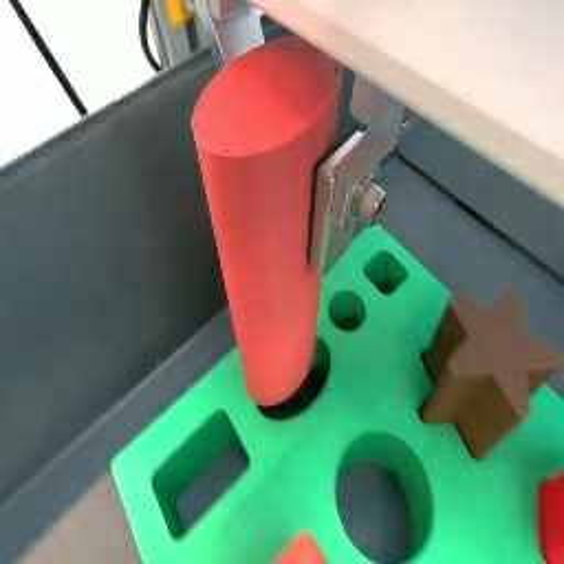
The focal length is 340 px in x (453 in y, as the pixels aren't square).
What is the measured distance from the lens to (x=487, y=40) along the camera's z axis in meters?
0.061

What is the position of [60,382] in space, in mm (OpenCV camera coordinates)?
(-154, 54, 243)

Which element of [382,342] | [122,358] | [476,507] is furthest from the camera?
[122,358]

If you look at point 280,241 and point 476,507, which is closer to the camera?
point 280,241

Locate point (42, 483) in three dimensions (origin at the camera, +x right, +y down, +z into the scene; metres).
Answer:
(-0.172, 0.112, 0.252)

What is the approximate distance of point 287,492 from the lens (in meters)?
0.191

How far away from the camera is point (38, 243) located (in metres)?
0.208

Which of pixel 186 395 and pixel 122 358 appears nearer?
pixel 186 395

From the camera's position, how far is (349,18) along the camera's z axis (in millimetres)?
76

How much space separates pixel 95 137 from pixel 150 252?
69mm

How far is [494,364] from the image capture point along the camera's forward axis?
16.3 cm

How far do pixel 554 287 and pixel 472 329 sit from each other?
0.188 metres

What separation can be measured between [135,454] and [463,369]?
18.7 cm

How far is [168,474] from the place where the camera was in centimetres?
21.5

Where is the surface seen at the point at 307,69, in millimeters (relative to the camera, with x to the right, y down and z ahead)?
(10, -51, 110)

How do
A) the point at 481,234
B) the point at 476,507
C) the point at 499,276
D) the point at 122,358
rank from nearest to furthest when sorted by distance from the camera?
1. the point at 476,507
2. the point at 122,358
3. the point at 499,276
4. the point at 481,234

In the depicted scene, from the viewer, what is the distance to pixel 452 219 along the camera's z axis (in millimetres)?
339

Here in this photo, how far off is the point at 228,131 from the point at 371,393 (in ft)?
0.519

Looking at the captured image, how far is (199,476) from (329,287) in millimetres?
138

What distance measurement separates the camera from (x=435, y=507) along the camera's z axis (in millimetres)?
182

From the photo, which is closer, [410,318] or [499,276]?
[410,318]

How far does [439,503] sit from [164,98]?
0.246 metres

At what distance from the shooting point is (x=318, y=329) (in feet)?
0.777
